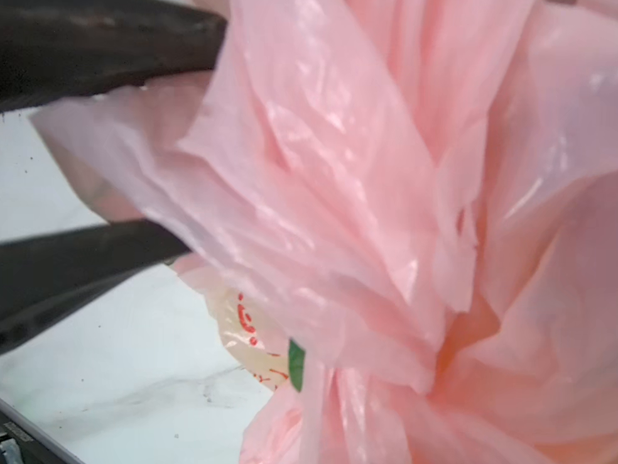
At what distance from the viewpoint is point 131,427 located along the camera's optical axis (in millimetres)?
338

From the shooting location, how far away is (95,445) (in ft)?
1.205

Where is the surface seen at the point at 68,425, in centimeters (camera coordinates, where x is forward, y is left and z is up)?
(39.3, 19.2, -15.3)

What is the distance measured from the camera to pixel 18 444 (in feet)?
1.403

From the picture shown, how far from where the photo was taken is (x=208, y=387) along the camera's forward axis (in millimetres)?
285

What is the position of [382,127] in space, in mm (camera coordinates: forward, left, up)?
(67, -12, 15)

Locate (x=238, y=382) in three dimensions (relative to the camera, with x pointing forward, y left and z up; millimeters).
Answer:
(268, 40, -87)

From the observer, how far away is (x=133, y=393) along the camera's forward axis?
1.100 ft

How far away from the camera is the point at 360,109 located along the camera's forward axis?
0.067 meters

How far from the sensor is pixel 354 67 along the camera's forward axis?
6.6 centimetres

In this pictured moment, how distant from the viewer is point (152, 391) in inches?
12.67

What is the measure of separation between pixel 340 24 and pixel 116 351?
338 millimetres

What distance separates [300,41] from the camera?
69 millimetres
